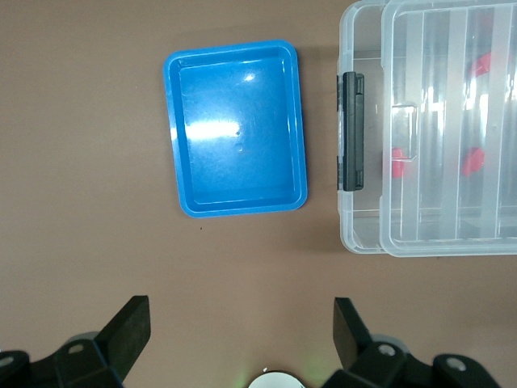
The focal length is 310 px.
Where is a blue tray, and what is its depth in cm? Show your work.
Location: (232, 96)
Edge pixels: (228, 46), (245, 212)
Apparent span = √((245 - 228)² + (212 - 46)²) = 167 px
Physical span ≈ 32.6 cm
Distance from the camera = focal length × physical span / apparent span = 310 × 32.6 / 167 = 60.5 cm
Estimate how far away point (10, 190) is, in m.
0.68
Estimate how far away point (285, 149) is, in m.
0.65
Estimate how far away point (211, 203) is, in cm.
66.9
